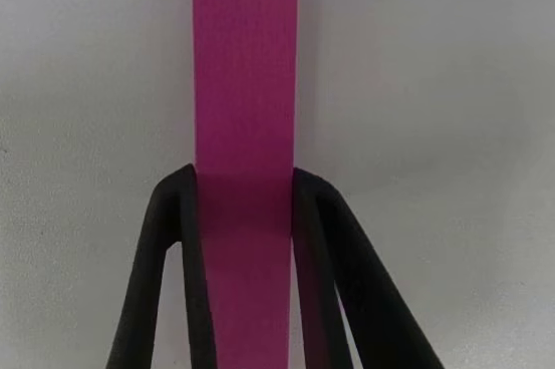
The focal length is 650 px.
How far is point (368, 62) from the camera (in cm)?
12.2
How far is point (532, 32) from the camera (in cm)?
12.1
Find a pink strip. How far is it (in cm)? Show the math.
Location: (243, 190)
Endpoints: (196, 142), (293, 142)
Size in the image = 293 − 196 = 97 px
Physical size ≈ 1.6 cm
Depth = focal length × physical size ÷ size in the image = 650 × 1.6 ÷ 97 = 10.7 cm
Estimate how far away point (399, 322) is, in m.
0.089
